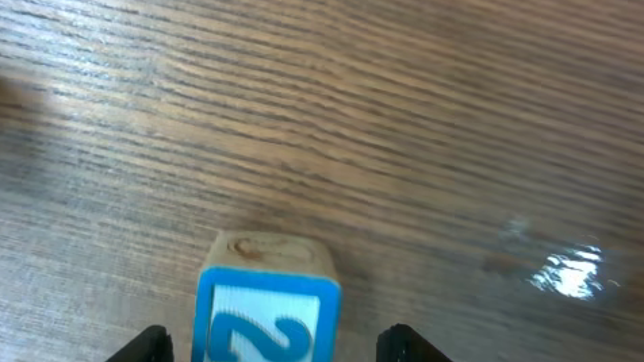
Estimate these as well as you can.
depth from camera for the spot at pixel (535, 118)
12.0 centimetres
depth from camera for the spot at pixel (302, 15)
11.2 centimetres
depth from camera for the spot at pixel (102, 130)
11.1 centimetres
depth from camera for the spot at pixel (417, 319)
12.5 centimetres
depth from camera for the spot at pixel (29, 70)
10.7 centimetres
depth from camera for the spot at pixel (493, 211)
12.3 centimetres
